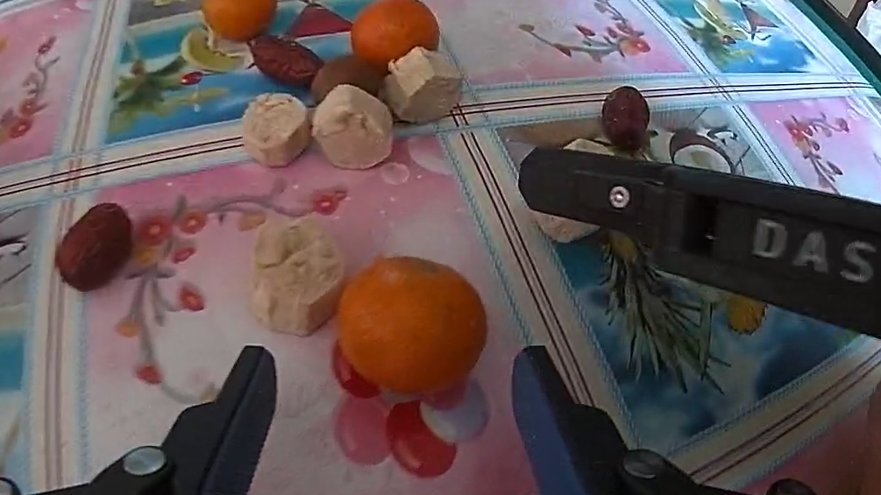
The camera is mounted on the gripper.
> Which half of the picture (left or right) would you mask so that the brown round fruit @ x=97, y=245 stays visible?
right
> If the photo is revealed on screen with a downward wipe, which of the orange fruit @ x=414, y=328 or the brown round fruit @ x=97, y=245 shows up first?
the brown round fruit
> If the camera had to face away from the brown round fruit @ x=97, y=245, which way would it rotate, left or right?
right
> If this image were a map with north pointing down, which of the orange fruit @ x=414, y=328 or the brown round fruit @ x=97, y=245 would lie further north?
the orange fruit
